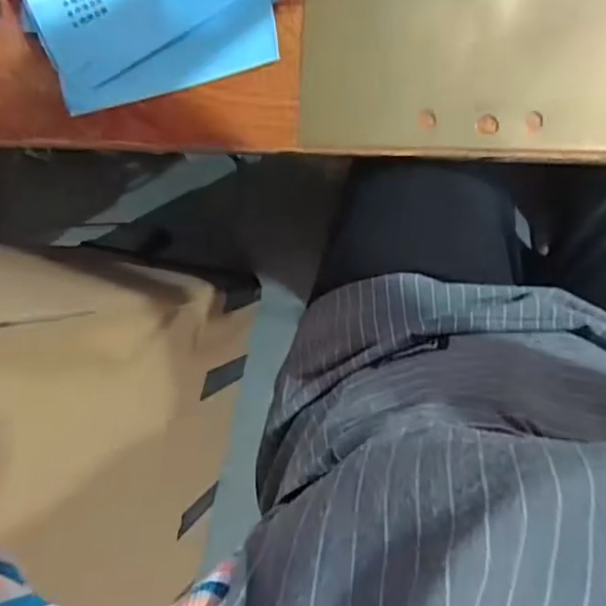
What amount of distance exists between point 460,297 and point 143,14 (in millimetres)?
351

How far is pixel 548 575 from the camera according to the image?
19.2cm

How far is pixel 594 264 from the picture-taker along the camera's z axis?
0.486 metres

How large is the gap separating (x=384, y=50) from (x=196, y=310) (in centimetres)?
38.4

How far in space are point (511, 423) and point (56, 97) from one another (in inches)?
17.74

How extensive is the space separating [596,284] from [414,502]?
13.70 inches

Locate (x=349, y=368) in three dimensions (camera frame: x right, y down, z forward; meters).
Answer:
(0.037, 0.047, 0.470)

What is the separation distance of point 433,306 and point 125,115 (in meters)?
0.309

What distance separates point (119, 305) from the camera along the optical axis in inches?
22.53

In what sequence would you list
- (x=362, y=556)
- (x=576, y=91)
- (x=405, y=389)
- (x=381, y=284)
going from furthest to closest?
(x=576, y=91) → (x=381, y=284) → (x=405, y=389) → (x=362, y=556)

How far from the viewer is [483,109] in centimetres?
62.8

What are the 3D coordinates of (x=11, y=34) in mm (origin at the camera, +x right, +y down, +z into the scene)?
(-260, -243, 512)

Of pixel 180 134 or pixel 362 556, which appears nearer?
pixel 362 556

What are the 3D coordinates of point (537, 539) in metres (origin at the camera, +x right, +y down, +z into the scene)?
(0.073, 0.071, 0.194)

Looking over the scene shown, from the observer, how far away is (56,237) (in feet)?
3.523

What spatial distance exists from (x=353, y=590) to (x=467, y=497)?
0.047 meters

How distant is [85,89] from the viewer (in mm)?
492

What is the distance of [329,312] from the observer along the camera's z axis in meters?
0.507

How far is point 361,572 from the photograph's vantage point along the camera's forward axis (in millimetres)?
205

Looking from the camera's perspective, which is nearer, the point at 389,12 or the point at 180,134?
the point at 180,134

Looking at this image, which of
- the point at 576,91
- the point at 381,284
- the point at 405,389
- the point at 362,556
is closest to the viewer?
the point at 362,556

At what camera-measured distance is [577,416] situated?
0.367 metres

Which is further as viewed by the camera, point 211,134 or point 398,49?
point 398,49
